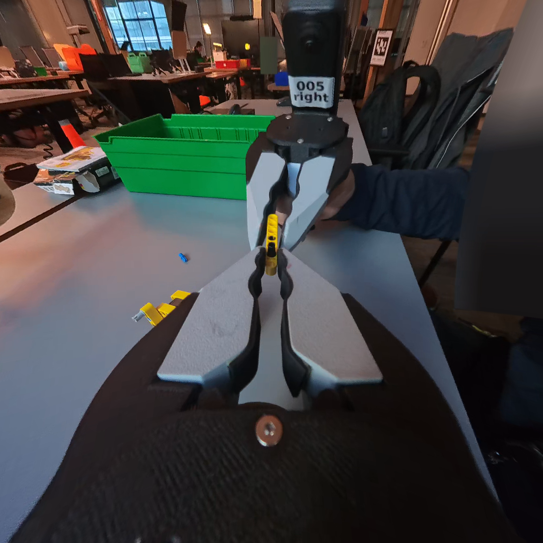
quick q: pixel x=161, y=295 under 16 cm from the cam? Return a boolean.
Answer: False
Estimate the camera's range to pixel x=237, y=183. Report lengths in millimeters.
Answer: About 401 mm.
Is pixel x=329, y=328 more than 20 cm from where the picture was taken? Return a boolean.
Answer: False
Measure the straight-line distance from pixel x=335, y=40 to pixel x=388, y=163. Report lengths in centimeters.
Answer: About 91.5 cm.
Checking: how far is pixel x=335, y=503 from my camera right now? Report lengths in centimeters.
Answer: About 4.0 cm.
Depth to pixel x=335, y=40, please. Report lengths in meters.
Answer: About 0.159 m.
